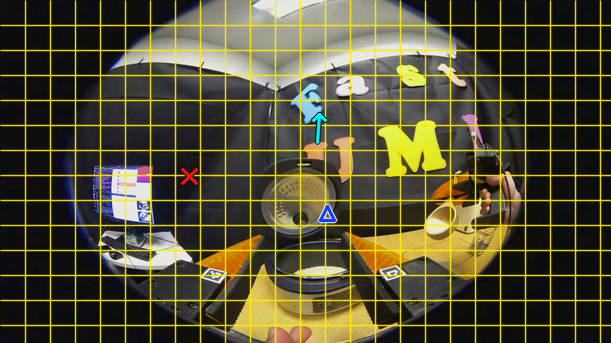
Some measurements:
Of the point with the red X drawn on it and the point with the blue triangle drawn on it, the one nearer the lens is the point with the blue triangle drawn on it.
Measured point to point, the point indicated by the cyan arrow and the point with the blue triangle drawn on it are 74.2 cm apart.
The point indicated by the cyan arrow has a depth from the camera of 88.7 cm.
